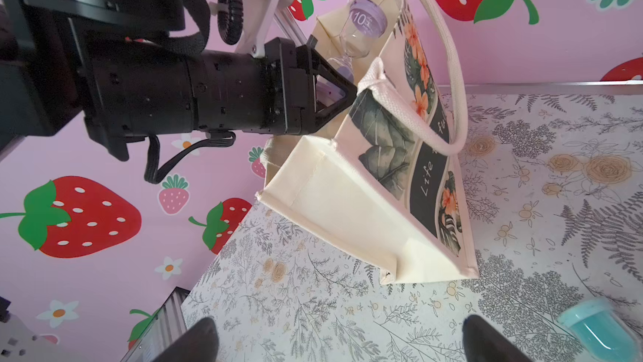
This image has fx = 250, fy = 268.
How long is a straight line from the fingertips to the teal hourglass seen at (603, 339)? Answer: Estimated at 266 millimeters.
